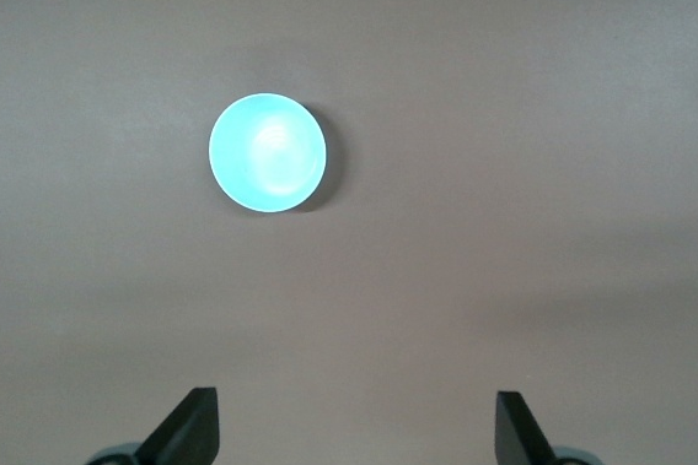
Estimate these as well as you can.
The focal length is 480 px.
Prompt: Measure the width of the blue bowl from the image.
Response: Approx. 12.1 cm

